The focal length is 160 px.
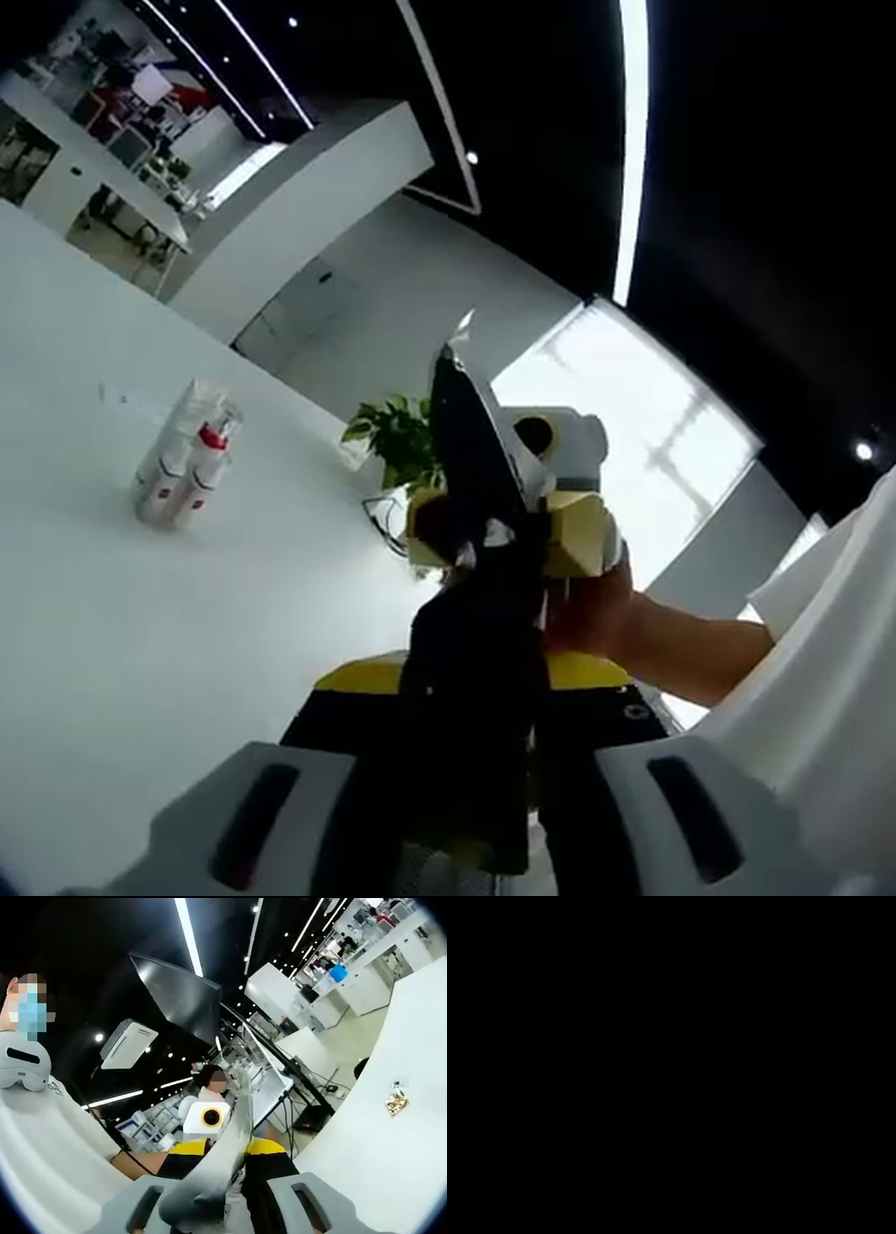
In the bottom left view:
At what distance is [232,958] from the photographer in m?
3.058

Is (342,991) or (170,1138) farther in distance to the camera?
(170,1138)

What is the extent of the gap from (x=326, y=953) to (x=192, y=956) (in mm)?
4952

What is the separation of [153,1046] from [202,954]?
231.2 cm

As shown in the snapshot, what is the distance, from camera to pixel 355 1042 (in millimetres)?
1786

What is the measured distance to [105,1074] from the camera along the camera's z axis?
2.729 metres

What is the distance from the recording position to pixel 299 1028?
402.8 cm

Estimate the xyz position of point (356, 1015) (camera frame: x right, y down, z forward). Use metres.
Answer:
(2.565, -0.989, 2.226)

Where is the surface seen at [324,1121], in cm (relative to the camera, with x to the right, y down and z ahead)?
(97.6, 53.7, 126.7)

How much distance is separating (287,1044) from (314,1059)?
1.541 ft

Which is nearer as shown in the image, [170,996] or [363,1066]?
[170,996]

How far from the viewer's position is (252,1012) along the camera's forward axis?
17.478 ft

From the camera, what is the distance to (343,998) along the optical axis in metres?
2.745

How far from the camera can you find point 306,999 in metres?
3.111

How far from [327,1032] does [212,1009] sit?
364.7 cm

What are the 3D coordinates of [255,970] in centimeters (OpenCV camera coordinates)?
(96.1, -293.3, 422.6)

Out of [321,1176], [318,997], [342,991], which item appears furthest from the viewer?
[318,997]

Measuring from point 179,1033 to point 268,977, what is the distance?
3.022 meters

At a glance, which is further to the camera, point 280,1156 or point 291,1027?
point 291,1027

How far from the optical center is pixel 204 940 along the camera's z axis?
2.130 m

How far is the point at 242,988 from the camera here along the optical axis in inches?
188.17

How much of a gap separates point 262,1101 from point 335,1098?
55.37 inches

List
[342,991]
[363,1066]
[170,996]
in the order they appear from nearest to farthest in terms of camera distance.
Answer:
[170,996] → [363,1066] → [342,991]
